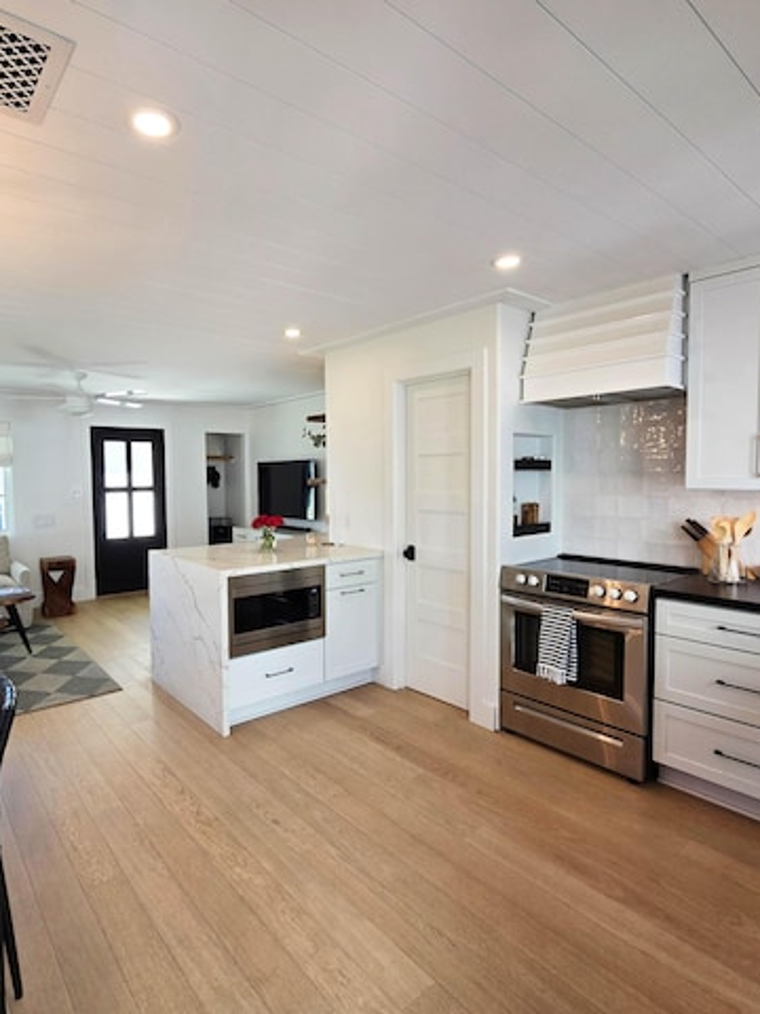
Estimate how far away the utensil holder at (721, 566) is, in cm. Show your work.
Opposite edges: (723, 542), (723, 584)
True size ≈ 19.9 cm
Size in the image = 584 - 542 = 42 px
Focal length ≈ 580 px
Depth = focal length · true size / size in the image = 580 · 19.9 / 42 = 274.8 cm
